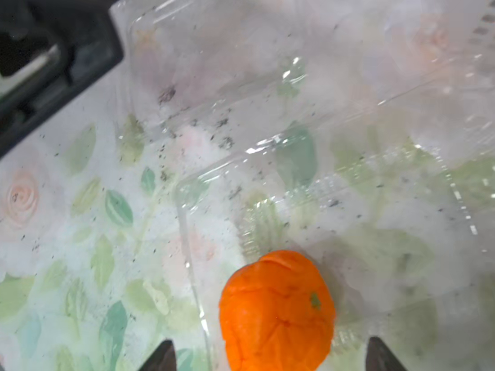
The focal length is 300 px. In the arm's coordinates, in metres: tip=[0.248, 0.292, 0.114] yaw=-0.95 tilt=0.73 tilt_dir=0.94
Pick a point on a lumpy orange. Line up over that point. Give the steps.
Lumpy orange: pixel (278, 312)
Spot straight below the gripper: (300, 318)
Error right in the image ≈ -0.010 m
Error up in the image ≈ 0.003 m
Image right, in the arm's axes = (cos(yaw), sin(yaw)) = (cos(-0.95), sin(-0.95)) = (0.582, -0.813)
Image up, in the arm's axes = (-sin(yaw), cos(yaw)) = (0.813, 0.582)
Move = error right × image right + error up × image up = -0.010 × (0.582, -0.813) + 0.003 × (0.813, 0.582) = (-0.003, 0.010) m
Goal = tip + move = (0.248, 0.292) + (-0.003, 0.010) = (0.245, 0.302) m
Length of the move = √((-0.003)² + 0.010²) = 0.010 m
Lined up before the move (within 0.02 m)? 0.010 < 0.02, so yes
